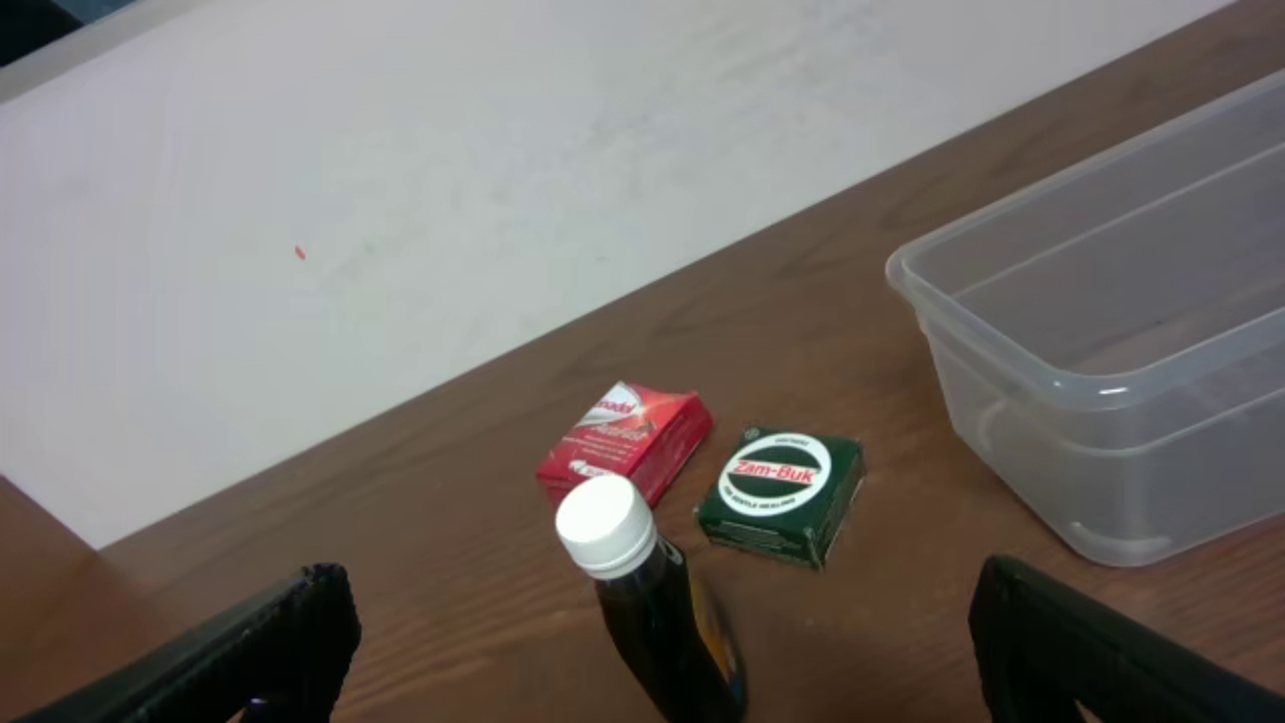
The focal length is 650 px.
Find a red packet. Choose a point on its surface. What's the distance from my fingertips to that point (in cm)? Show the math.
Where the fingertips would meet: pixel (640, 593), depth ≈ 9.5 cm
Red packet: pixel (625, 442), depth ≈ 37.6 cm
Ahead = object depth − fingertip depth = 37.6 − 9.5 = 28.1 cm
Right of the fingertips ≈ -1.1 cm
Down from the fingertips ≈ 1.2 cm
Straight-line distance = √(ahead² + right² + down²) = √(28.1² + (-1.1)² + 1.2²) = 28.1 cm
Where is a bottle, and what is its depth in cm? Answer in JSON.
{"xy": [653, 605], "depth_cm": 21.7}
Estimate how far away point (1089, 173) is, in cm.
28.4
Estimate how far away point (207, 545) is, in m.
0.578
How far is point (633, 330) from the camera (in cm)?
57.3
